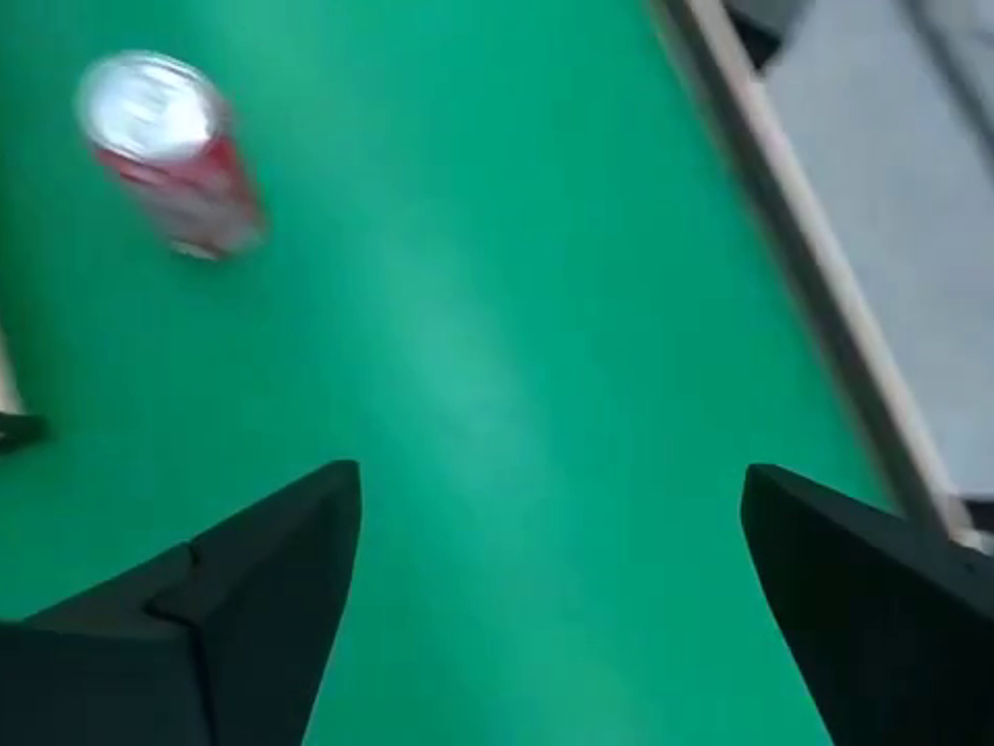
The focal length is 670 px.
Depth aside, aligning with the can needs a move of 165 millimeters to the left and 43 millimeters up.
The approach depth from the fingertips to the can is about 230 millimeters.
